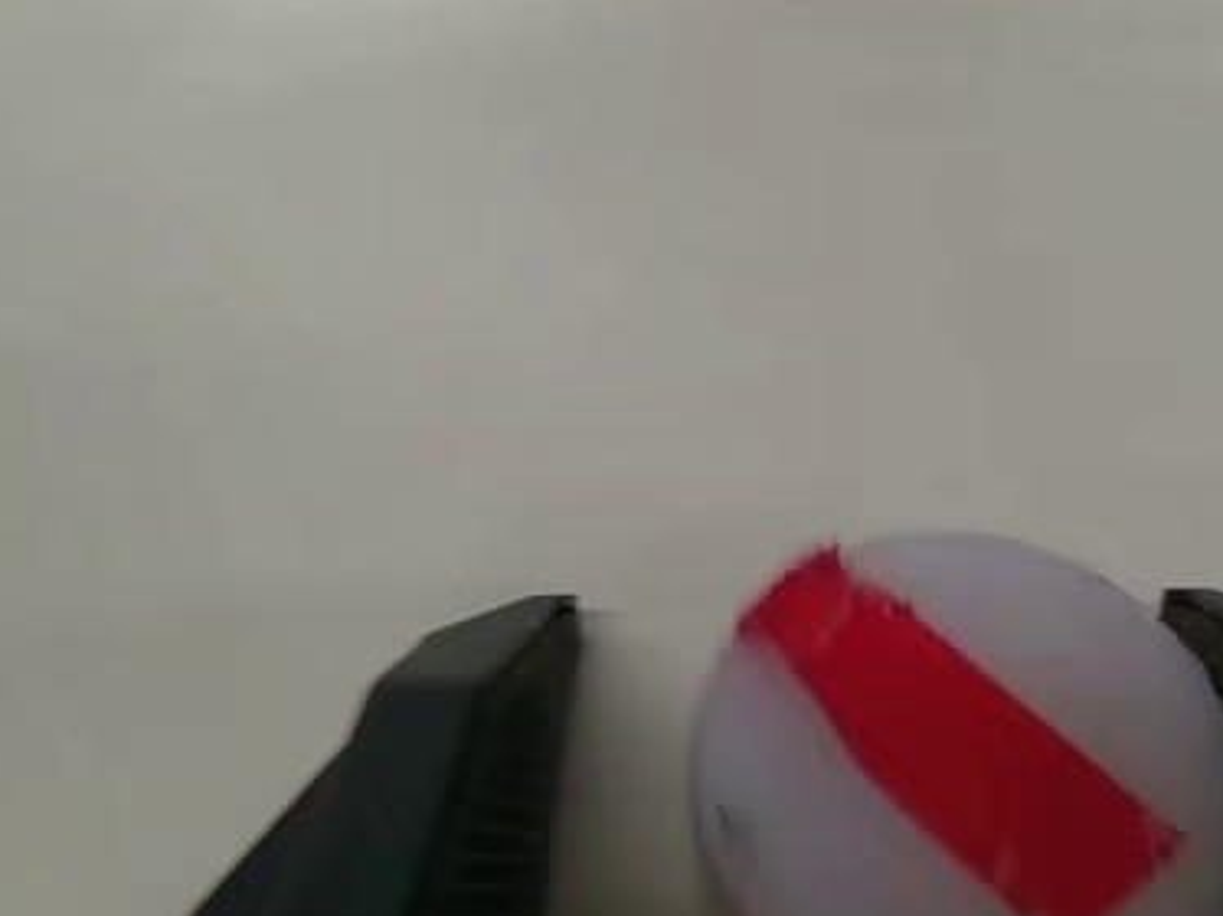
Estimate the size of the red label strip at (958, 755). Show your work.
Real size ≈ 2.9 cm
Endpoints: (766, 595), (1127, 897)
Size in pixels = √((1127 − 766)² + (897 − 595)²) = 471 px
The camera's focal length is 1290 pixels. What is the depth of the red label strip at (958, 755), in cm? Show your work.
Depth = focal length × real size / size in pixels = 1290 × 2.9 / 471 = 7.9 cm
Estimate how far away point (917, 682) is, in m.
0.08
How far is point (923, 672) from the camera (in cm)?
8.1
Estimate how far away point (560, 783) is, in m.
0.09
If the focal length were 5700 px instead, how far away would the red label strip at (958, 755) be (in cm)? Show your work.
Depth = focal length × real size / size in pixels = 5700 × 2.9 / 471 = 35.1 cm
